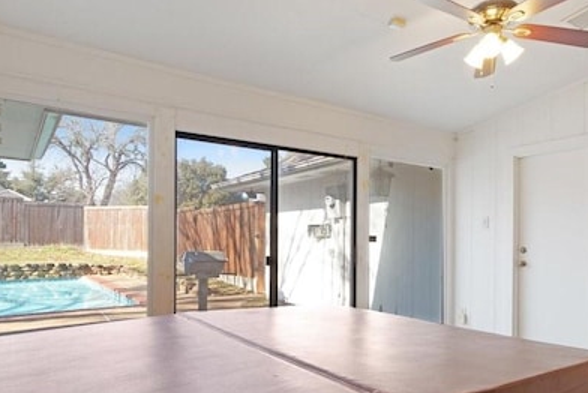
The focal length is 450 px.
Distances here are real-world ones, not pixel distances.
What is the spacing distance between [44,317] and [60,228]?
2.04 ft

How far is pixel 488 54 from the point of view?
2547mm

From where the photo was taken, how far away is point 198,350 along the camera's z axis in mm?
1274

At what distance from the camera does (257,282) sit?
3.93 meters

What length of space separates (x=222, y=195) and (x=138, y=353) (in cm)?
257

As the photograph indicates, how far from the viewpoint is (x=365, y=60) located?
11.5ft

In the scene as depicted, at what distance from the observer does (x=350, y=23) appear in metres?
3.01

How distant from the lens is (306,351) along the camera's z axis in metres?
1.22

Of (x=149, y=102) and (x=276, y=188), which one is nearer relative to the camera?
(x=149, y=102)

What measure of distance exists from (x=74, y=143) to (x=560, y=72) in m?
3.82

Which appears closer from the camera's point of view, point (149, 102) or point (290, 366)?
point (290, 366)

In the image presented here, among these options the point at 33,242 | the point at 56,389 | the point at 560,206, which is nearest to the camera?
the point at 56,389

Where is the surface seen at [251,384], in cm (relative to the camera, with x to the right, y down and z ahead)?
(-9, 40, 94)

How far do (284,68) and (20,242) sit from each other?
2158 millimetres

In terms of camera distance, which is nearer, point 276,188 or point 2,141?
point 2,141

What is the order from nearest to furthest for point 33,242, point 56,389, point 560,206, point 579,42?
1. point 56,389
2. point 579,42
3. point 33,242
4. point 560,206

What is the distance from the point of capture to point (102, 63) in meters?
3.24

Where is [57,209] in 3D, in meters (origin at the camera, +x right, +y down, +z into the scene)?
(-1.54, 0.10, 3.16)

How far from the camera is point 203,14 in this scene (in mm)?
2880

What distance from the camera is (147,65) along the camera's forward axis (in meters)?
3.40

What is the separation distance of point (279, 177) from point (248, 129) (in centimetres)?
50

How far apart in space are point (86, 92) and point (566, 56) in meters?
3.51

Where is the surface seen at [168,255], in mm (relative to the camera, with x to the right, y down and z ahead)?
(-895, 443, 3366)
